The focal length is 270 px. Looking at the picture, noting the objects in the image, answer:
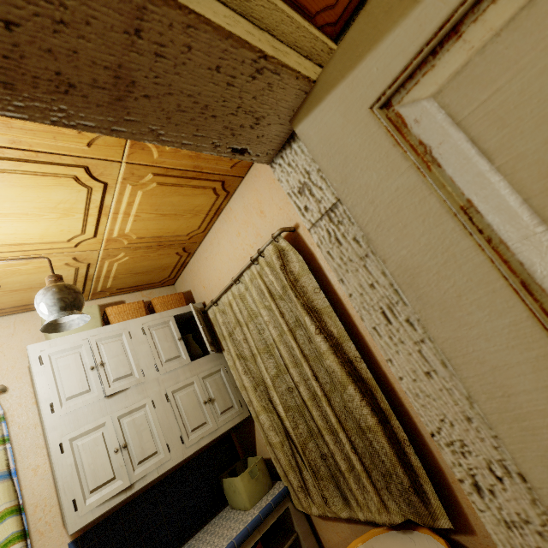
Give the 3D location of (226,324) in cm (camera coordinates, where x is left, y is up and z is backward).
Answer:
(40, -43, -233)

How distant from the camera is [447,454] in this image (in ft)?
1.74

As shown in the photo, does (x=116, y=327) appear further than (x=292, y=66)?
Yes

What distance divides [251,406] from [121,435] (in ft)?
3.03

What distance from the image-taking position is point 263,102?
557 millimetres

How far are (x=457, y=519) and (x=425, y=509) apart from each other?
0.16m

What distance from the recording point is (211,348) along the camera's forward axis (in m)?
2.29

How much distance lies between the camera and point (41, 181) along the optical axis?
4.40ft

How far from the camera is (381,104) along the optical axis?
0.50 metres

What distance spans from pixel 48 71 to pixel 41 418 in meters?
2.28

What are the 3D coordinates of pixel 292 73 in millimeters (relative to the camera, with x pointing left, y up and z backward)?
(-36, 388, -530)

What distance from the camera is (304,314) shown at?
161 cm

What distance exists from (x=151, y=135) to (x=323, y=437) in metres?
1.86

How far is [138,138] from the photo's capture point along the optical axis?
0.50 metres

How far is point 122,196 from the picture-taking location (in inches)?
65.4

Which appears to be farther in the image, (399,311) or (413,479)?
(413,479)

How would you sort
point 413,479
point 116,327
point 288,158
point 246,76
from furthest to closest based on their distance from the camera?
point 116,327 > point 413,479 > point 288,158 > point 246,76

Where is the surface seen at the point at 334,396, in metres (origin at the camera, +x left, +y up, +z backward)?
(-0.36, -0.74, -1.65)

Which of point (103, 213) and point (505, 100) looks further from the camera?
point (103, 213)

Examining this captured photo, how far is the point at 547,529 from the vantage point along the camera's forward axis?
440 millimetres

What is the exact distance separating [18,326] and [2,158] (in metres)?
1.61

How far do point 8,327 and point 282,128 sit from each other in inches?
106

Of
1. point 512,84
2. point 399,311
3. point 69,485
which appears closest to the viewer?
point 512,84
